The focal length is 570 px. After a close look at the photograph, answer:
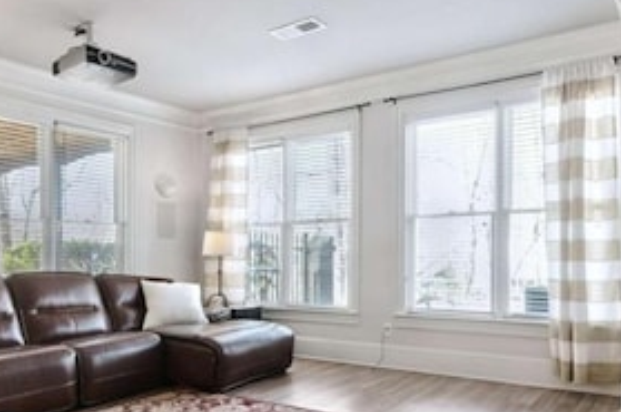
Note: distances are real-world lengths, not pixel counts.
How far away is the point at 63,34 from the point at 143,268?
2.47m

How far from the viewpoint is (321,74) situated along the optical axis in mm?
5273

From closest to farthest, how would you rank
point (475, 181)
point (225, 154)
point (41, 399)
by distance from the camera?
point (41, 399) < point (475, 181) < point (225, 154)

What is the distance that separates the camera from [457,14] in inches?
157

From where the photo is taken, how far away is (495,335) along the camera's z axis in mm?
4589

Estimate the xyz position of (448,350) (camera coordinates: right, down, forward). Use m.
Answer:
(1.15, 1.25, 4.80)

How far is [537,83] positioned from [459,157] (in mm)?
809

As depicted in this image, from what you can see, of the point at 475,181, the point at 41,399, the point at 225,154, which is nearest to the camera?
the point at 41,399

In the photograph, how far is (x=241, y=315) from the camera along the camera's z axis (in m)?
5.43

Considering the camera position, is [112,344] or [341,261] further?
[341,261]

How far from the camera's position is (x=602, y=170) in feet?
13.7

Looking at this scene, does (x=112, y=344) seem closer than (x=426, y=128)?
Yes

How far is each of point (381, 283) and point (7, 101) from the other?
11.8 feet

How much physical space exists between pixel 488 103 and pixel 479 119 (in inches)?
5.8

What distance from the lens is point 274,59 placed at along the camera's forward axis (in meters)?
4.81

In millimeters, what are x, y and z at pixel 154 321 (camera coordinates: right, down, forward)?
(-1332, 996, 4643)

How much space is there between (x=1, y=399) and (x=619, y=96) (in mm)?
4509

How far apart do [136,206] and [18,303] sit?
1.96 metres

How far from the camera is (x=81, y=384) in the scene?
142 inches

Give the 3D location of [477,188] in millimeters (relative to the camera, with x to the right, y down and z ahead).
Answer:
(1376, -117, 4898)

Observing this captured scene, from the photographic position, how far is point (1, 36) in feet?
13.6

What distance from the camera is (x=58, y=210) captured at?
16.4 ft
